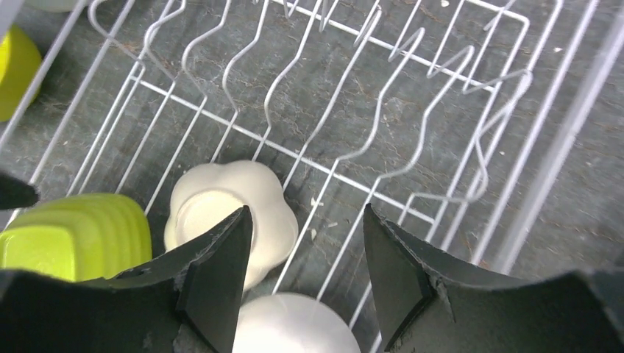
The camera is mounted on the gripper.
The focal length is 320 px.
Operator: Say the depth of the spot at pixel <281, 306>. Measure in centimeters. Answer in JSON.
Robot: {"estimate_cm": 21.3}
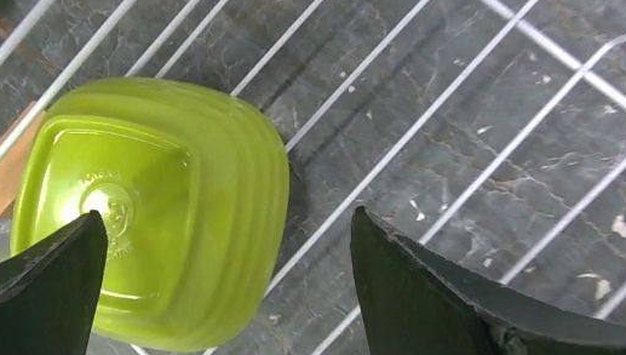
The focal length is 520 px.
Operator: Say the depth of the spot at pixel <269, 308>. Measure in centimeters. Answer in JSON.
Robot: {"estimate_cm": 22.6}
